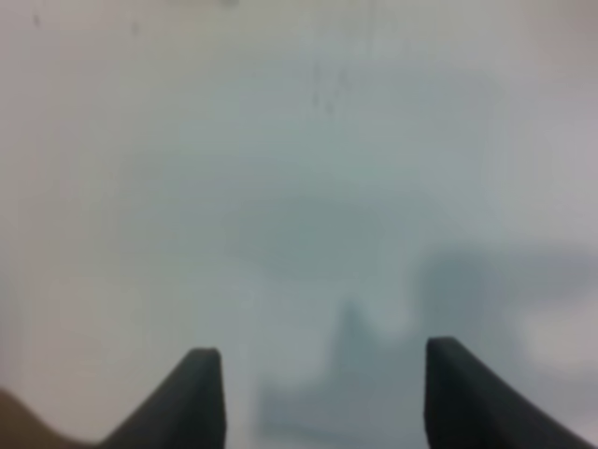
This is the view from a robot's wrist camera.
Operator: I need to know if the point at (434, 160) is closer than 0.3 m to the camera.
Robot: no
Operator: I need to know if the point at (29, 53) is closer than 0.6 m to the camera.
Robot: yes
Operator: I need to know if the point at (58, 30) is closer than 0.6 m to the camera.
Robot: yes
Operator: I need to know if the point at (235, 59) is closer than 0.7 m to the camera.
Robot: yes
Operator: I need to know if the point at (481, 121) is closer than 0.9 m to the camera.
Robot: yes
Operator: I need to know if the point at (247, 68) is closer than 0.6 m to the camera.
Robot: yes
